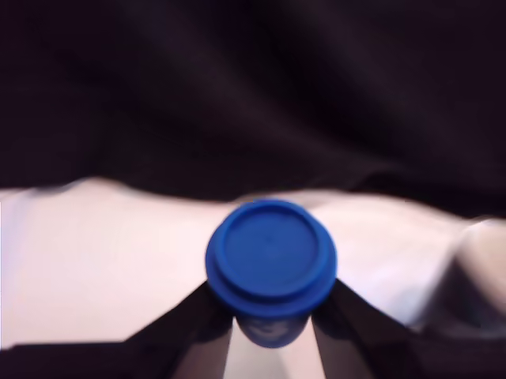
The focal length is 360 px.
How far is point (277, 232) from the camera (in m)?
0.09
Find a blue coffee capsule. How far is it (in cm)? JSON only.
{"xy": [271, 260], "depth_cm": 8.6}
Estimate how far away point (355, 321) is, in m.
0.09
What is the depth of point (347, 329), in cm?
8.4
